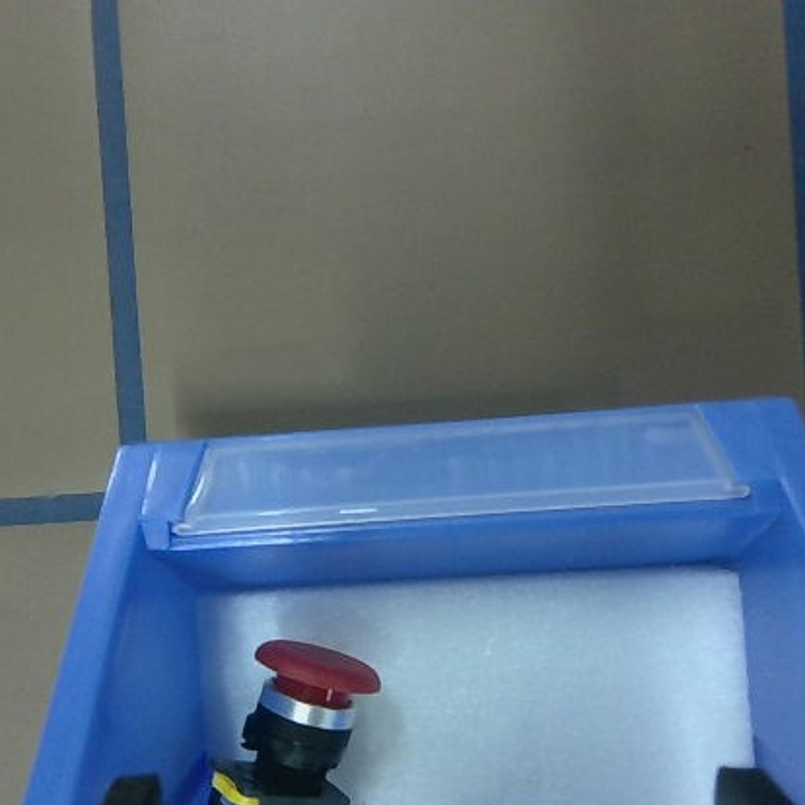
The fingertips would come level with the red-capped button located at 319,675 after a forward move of 9.6 cm.
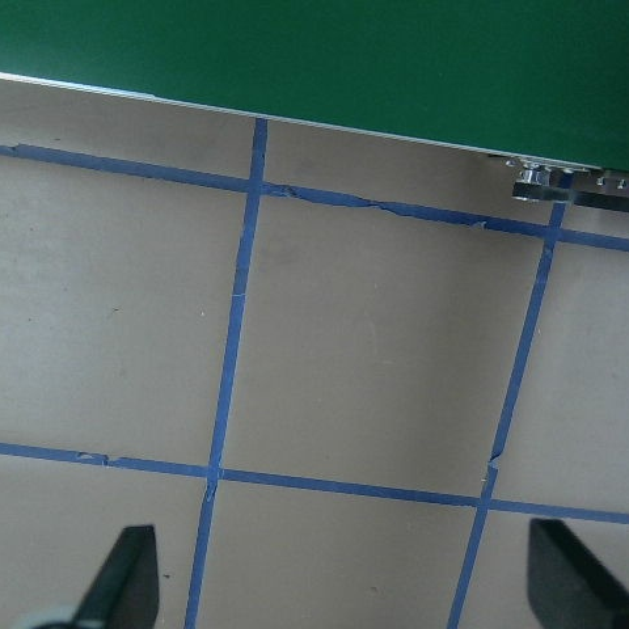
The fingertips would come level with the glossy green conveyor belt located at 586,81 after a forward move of 24.2 cm.
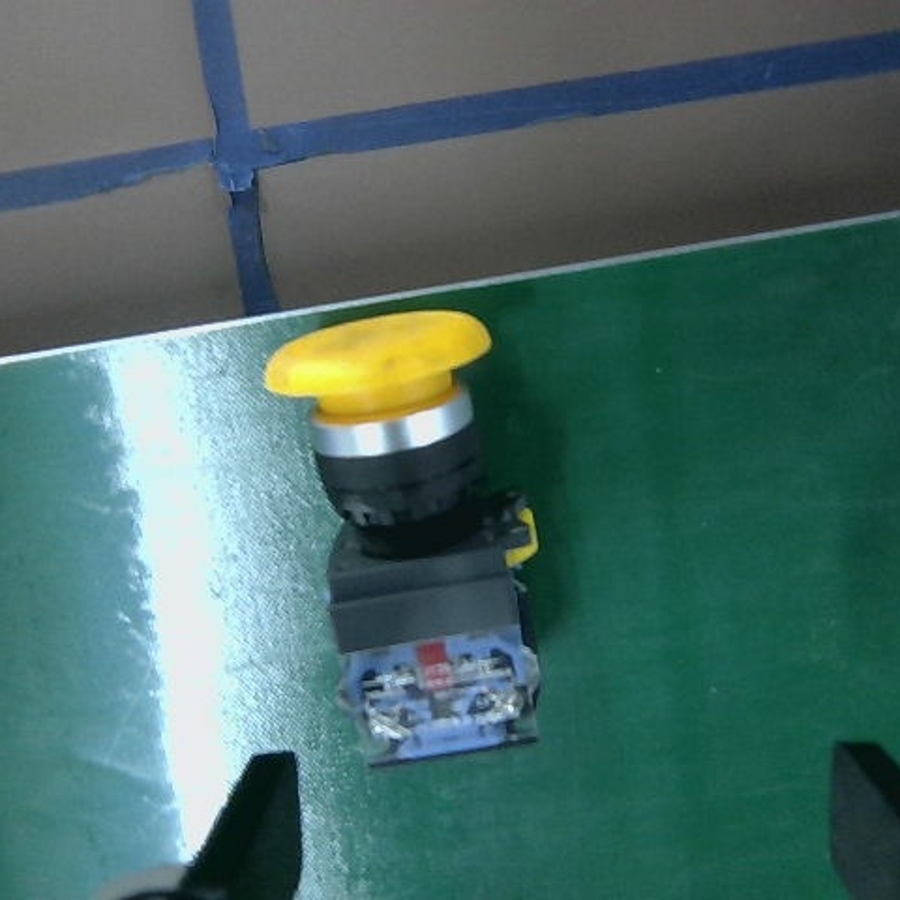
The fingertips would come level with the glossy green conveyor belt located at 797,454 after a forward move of 2.1 cm.
